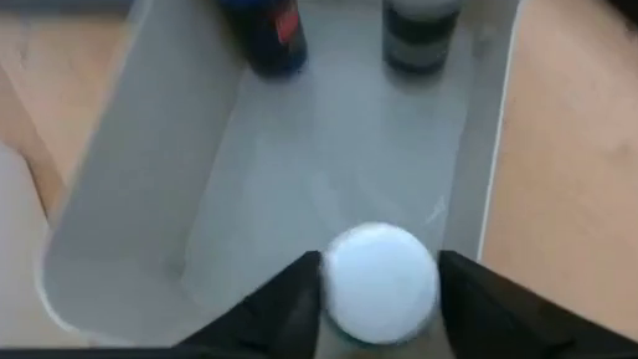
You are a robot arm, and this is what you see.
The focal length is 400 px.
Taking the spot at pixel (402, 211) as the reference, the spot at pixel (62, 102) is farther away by 4.8 cm.
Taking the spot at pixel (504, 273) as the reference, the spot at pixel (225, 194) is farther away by 2.8 cm.
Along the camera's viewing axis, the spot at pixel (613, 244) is 17.9 cm out.
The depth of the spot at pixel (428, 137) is 20.3 cm.
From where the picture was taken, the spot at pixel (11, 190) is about 20.4 cm away.
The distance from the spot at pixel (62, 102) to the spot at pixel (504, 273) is 26.1 cm.
